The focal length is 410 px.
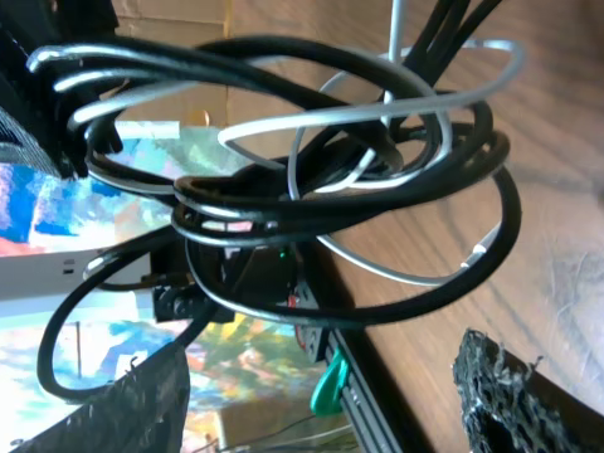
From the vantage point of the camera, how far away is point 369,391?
30.4cm

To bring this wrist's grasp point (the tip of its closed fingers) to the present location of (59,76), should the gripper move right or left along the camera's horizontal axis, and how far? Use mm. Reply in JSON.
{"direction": "left", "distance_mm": 63}

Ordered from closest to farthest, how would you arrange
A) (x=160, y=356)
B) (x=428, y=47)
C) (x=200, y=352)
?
(x=160, y=356), (x=428, y=47), (x=200, y=352)

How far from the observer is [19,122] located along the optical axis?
105mm

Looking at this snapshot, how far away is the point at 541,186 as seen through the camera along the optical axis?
0.172 meters

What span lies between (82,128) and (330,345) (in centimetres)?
31.2

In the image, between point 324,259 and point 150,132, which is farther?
point 150,132

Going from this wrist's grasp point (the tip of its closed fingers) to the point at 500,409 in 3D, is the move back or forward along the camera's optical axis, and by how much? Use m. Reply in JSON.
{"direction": "back", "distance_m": 0.026}

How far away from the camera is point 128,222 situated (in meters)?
0.999

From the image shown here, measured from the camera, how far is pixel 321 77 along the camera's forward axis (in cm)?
38.9

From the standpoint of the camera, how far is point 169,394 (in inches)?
3.58

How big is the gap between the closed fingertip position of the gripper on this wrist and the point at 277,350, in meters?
1.437

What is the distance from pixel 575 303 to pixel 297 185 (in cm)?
12.3

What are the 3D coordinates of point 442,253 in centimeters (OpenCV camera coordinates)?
(8.3, 1.6, 24.0)

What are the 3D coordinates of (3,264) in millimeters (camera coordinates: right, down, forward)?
(-249, 32, 344)

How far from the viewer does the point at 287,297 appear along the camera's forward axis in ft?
1.416

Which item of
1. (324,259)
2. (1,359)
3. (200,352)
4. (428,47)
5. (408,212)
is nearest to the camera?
(428,47)

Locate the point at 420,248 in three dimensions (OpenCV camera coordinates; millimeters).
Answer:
(77, 14, 260)

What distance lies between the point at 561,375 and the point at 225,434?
4.831 ft

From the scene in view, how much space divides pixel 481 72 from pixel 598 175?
0.079m

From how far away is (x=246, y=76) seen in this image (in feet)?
0.304

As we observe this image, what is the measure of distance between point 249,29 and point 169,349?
25.53 inches

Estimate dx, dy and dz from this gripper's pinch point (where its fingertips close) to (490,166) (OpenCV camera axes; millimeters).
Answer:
(43, -49, 1)

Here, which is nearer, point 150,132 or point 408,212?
point 408,212

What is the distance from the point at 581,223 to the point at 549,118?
45 mm

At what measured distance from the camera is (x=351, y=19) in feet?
1.053

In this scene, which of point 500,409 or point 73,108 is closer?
point 500,409
